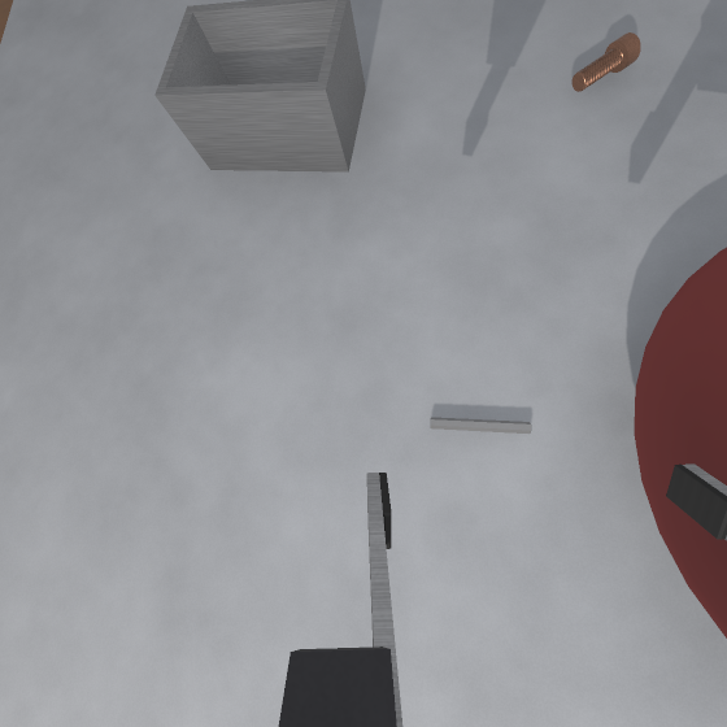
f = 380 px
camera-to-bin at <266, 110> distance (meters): 0.201
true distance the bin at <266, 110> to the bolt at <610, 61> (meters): 0.192
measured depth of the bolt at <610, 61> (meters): 0.210
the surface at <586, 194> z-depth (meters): 0.205
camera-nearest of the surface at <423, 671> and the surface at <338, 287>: surface at <423, 671>
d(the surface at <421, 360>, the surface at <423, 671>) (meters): 0.138
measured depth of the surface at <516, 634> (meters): 0.160
